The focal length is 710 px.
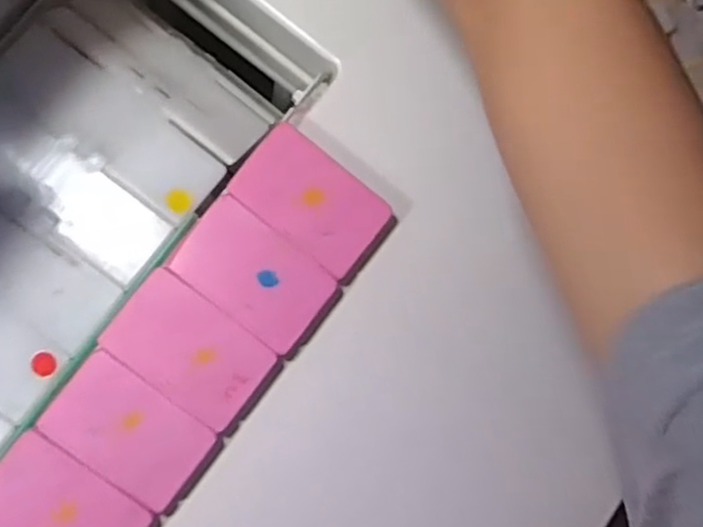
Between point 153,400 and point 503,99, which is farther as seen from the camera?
point 153,400

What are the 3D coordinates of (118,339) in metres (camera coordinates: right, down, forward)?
(-0.104, 0.034, 0.316)

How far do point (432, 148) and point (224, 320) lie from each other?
133 mm

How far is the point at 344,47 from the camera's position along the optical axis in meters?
0.363

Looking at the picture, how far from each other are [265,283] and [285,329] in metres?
0.024

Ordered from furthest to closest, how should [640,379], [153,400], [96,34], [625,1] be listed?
[96,34] > [153,400] > [625,1] > [640,379]

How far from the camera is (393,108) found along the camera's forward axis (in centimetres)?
36.0

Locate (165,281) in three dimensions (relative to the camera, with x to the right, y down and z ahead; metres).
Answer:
(-0.085, 0.008, 0.323)

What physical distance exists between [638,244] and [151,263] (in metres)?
0.215

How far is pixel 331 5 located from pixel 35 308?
20.7 cm

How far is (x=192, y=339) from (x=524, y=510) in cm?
17.6

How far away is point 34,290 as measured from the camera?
1.054ft

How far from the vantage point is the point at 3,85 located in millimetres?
335

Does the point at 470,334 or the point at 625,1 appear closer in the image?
the point at 625,1

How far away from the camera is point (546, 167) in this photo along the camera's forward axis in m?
0.227

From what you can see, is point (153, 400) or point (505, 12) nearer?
point (505, 12)

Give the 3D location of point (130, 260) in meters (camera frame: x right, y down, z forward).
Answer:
(-0.103, -0.001, 0.330)

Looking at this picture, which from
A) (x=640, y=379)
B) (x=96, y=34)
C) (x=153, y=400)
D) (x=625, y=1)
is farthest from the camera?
(x=96, y=34)

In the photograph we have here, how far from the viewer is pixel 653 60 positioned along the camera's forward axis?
222 millimetres

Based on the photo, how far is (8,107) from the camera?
13.08 inches

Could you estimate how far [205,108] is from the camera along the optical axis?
354mm

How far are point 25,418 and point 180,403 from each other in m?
0.069

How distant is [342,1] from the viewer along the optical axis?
362 mm
